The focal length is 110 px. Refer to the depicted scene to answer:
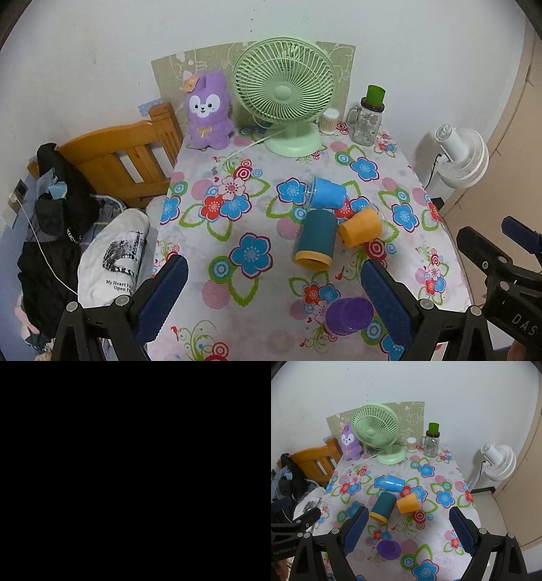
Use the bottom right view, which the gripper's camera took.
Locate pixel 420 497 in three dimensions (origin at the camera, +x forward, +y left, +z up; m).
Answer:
(0.441, -0.057, -0.106)

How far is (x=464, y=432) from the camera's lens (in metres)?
0.651

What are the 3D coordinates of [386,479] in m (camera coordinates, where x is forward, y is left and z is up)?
(0.428, 0.078, -0.035)

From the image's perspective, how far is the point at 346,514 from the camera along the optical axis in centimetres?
39.2

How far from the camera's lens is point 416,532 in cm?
34.0

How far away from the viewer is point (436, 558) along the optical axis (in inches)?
10.62

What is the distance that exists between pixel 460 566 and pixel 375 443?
1.897 feet

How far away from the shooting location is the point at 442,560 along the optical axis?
0.850 feet

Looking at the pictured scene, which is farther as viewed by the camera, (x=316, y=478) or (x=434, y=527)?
(x=316, y=478)

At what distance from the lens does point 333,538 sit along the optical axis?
0.059m

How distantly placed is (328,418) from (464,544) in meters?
0.800

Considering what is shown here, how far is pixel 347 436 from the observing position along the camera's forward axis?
1.837ft

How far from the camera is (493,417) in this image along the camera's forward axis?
0.545 m

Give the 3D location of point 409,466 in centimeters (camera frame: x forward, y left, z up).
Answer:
(57.2, -1.6, 2.2)

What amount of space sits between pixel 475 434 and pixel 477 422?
10.3 centimetres

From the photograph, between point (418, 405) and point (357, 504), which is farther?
point (418, 405)

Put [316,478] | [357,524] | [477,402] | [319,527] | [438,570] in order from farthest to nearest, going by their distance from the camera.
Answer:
[316,478] > [477,402] > [319,527] > [438,570] > [357,524]

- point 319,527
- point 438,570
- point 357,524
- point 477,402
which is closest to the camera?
point 357,524

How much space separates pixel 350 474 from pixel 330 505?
0.200 m

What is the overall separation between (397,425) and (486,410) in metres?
0.612

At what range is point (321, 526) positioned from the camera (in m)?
0.340

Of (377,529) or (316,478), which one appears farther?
(316,478)
